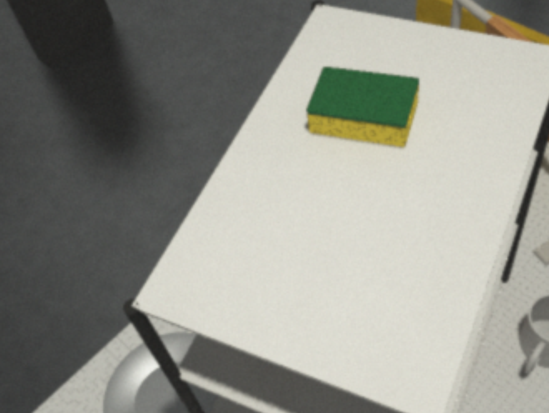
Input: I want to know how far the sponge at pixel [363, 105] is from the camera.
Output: 67 cm
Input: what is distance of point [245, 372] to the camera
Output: 72 cm
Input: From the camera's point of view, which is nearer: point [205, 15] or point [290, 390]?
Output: point [290, 390]
